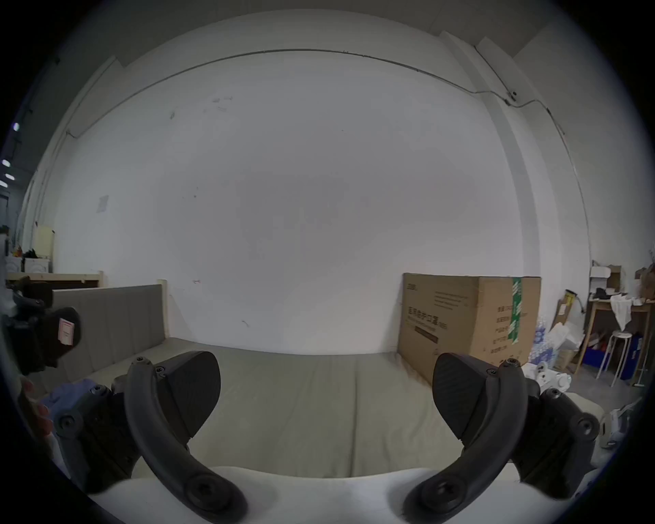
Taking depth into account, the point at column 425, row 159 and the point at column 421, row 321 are 1.068 m apart.
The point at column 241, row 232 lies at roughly 1.031 m from the camera.
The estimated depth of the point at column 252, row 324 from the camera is 1.015 m.
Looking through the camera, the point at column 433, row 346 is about 0.727 m away.
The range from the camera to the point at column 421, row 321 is 0.858 m.
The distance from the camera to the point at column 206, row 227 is 1.016 m.
